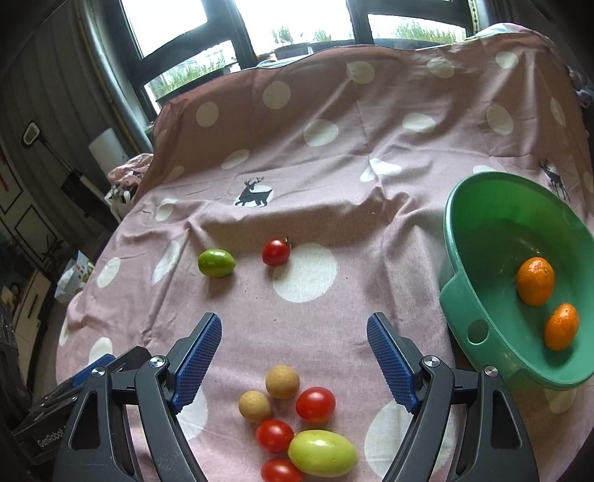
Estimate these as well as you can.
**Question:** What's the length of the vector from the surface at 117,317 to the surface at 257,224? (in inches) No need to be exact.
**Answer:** They're about 10 inches apart.

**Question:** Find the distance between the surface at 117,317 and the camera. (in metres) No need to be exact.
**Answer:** Around 0.25 metres.

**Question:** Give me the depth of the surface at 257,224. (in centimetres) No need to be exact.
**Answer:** The camera is 27 centimetres from the surface at 257,224.

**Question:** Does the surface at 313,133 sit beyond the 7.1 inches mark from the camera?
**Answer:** Yes.

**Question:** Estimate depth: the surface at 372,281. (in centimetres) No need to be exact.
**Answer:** The camera is 19 centimetres from the surface at 372,281.

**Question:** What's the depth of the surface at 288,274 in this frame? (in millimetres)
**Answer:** 240 millimetres or so.

